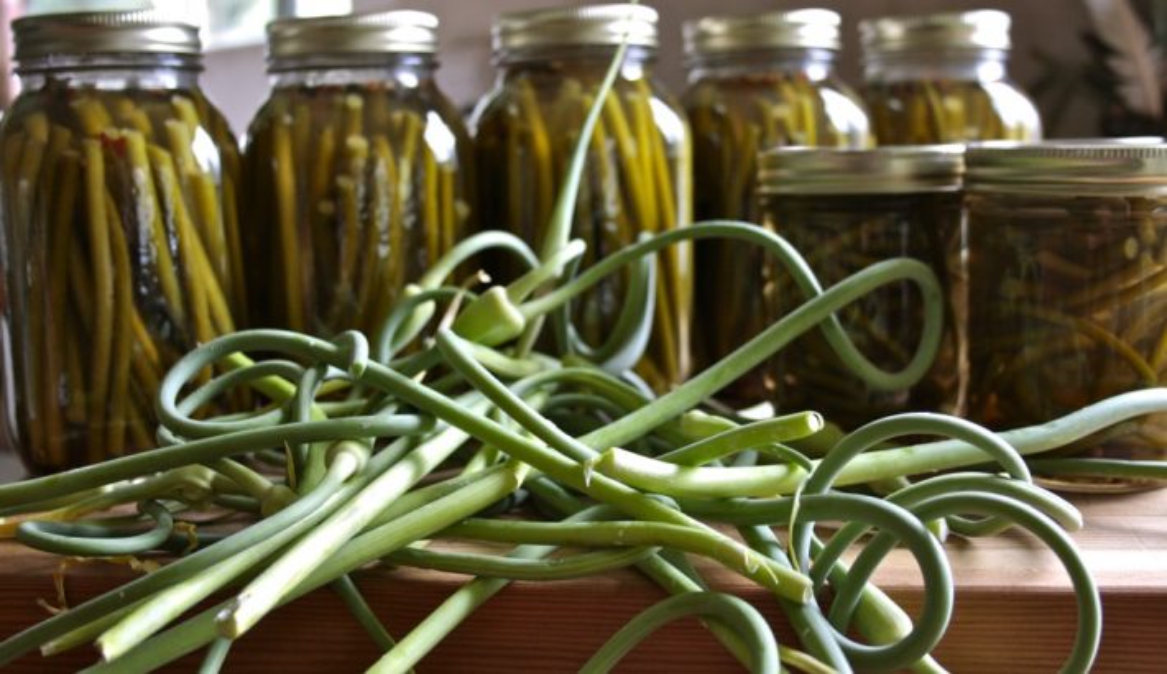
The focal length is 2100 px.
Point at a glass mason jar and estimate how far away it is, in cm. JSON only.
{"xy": [728, 138], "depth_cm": 97.1}
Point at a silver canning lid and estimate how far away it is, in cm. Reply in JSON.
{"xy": [862, 170], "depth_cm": 83.1}
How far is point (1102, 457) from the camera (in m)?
0.780
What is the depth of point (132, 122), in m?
0.853
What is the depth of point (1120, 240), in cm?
77.6
